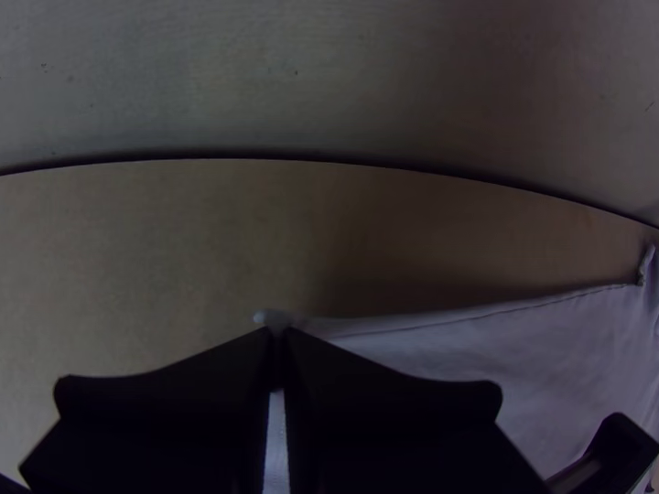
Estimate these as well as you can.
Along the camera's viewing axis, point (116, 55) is 107 mm out.
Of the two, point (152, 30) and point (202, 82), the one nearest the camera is point (152, 30).
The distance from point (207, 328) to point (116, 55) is 146 mm.
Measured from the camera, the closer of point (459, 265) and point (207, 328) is point (207, 328).
